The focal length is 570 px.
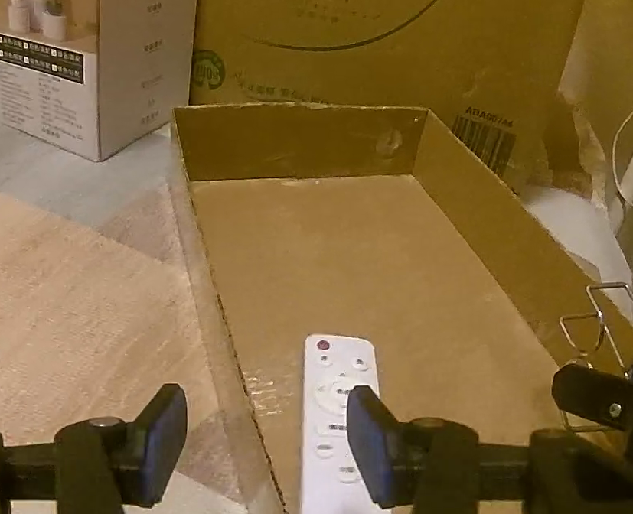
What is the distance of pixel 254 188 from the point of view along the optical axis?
0.43m

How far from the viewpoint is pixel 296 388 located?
29.0 cm

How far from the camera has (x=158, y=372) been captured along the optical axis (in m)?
0.28

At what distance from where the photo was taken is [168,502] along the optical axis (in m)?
0.23

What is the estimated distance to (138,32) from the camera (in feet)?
1.34

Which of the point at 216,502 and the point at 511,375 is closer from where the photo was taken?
the point at 216,502

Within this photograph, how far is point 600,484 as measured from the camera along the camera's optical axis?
7.9 cm

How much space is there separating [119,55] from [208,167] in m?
0.11

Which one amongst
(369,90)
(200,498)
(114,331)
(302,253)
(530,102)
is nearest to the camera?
(200,498)

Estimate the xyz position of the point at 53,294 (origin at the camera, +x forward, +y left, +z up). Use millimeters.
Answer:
(310, 154, -22)

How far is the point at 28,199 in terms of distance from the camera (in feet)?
1.24

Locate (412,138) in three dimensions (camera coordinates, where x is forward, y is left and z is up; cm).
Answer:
(46.6, -8.1, 9.9)

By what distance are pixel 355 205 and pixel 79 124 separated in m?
0.23

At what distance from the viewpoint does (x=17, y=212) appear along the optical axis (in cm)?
36.2

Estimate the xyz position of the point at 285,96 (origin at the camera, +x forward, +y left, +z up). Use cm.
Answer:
(49.4, 2.6, 14.3)

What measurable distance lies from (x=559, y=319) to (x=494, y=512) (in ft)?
0.45

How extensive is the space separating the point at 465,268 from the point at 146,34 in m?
0.31

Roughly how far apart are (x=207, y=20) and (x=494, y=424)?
40.5 centimetres

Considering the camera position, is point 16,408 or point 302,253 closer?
point 16,408

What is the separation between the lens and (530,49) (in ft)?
1.31

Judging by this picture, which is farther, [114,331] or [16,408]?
[114,331]

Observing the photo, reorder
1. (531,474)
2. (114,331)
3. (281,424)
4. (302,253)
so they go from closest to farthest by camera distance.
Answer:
(531,474), (281,424), (114,331), (302,253)

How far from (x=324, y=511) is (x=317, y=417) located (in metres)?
0.05
